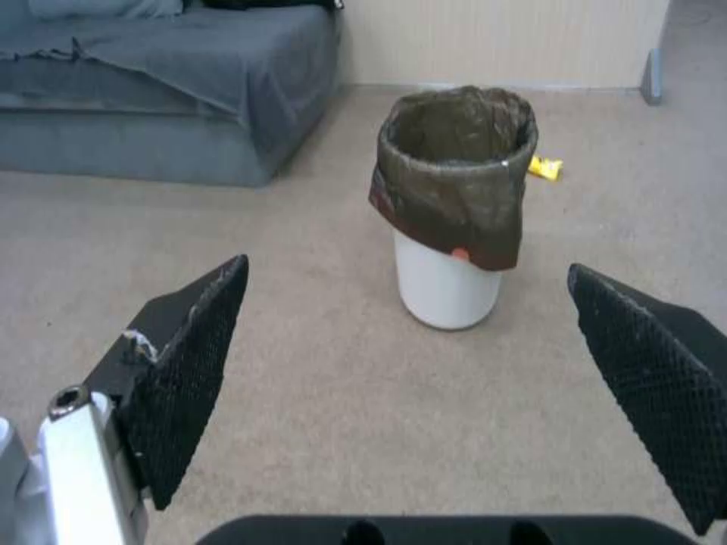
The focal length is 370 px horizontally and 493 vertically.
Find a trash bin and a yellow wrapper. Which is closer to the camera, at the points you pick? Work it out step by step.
Trash bin: pixel (455, 148), depth: about 73.8 cm
Yellow wrapper: pixel (546, 169), depth: about 101.3 cm
Depths: 73.8 < 101.3
Closer to the camera: trash bin
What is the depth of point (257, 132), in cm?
99.4
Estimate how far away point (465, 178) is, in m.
0.517
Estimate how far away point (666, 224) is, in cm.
83.3
